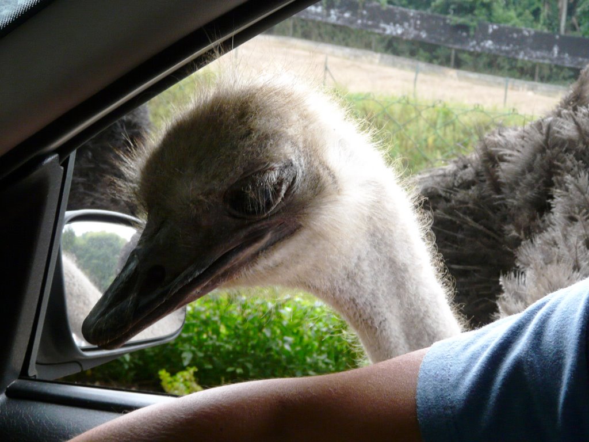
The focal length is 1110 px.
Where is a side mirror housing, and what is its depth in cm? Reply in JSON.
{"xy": [84, 289], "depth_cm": 124.1}
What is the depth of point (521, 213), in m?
1.299
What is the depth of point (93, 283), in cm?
126.4
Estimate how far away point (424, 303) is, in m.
1.138
